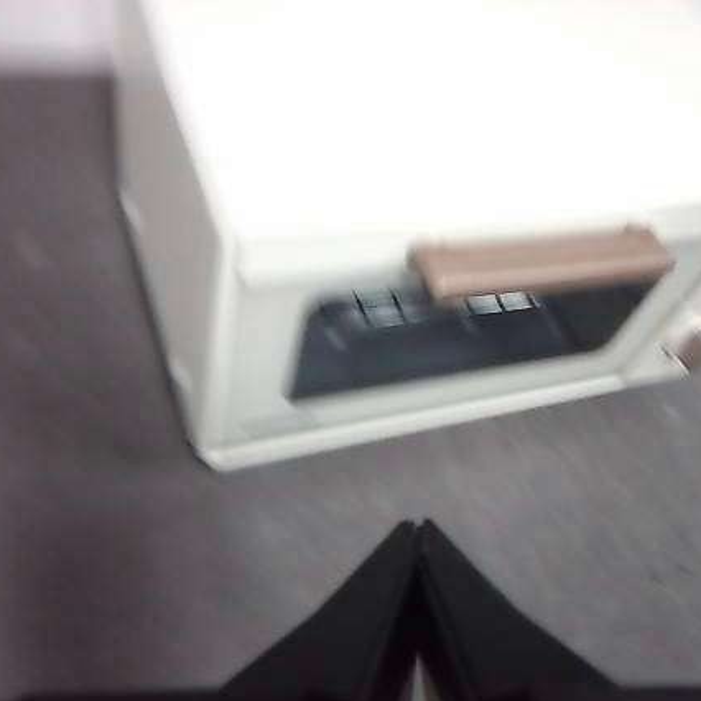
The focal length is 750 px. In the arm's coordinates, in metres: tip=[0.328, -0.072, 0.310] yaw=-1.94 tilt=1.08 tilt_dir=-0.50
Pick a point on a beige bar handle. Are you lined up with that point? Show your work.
Beige bar handle: at (537, 265)
Where the gripper would land if it went straight down: below the image
Error right in the image ≈ 0.080 m
Error up in the image ≈ 0.210 m
Image right, in the arm's axes = (cos(yaw), sin(yaw)) = (cos(-1.94), sin(-1.94)) = (-0.361, -0.933)
Image up, in the arm's axes = (-sin(yaw), cos(yaw)) = (0.933, -0.361)
Move = error right · image right + error up · image up = 0.080 · (-0.361, -0.933) + 0.210 · (0.933, -0.361) = (0.167, -0.150) m
Target = tip + move = (0.328, -0.072) + (0.167, -0.150) = (0.495, -0.222) m
Length of the move = √(0.167² + (-0.150)²) = 0.224 m
Lined up (within 0.02 m)? 0.224 ≥ 0.02, so no
